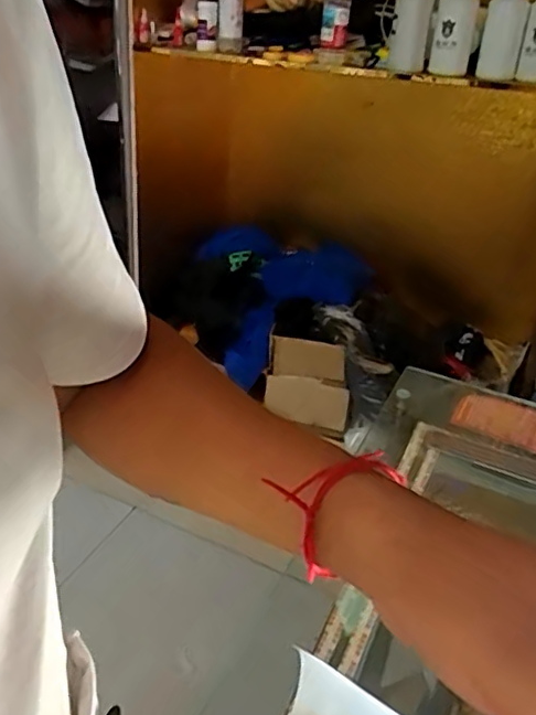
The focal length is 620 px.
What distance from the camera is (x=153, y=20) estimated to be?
65.59 inches

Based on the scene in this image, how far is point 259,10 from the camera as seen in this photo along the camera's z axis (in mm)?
1760

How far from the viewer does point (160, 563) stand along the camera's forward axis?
1749mm

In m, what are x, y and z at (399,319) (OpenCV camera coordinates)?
(0.405, -0.118, 1.929)

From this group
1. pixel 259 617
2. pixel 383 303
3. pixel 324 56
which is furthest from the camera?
pixel 383 303

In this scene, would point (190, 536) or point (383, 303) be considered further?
point (383, 303)

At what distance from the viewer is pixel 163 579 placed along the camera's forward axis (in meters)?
1.724

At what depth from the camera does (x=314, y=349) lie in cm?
182.4

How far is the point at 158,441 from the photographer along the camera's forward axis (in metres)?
0.342

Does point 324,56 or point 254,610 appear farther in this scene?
point 254,610

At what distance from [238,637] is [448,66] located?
147.1 centimetres

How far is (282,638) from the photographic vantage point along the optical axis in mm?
1608

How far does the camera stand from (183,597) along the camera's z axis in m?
1.691

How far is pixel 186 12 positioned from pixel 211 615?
1.622 metres

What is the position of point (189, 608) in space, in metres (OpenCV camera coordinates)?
(-0.208, 0.656, 1.676)

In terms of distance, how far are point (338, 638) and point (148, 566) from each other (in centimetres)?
126.5

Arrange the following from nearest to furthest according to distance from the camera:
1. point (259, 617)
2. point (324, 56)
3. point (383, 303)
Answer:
point (324, 56)
point (259, 617)
point (383, 303)

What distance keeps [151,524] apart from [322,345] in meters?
0.707

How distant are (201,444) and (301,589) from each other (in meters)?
1.446

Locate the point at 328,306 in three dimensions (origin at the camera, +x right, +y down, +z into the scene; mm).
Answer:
(183, -158, 1910)

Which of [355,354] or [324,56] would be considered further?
[355,354]

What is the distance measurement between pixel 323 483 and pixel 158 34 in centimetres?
172.1

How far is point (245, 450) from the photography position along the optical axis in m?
0.322
